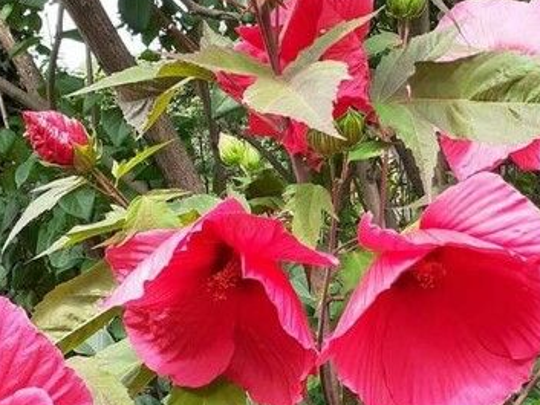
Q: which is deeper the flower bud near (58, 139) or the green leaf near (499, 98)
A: the flower bud
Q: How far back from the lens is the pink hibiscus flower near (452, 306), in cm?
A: 77.6 centimetres
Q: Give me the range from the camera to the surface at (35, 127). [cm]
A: 89.6 centimetres
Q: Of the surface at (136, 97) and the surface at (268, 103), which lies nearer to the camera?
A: the surface at (268, 103)
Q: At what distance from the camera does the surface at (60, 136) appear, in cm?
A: 90.8 centimetres
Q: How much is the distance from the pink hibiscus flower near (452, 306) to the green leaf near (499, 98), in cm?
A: 11.7 centimetres
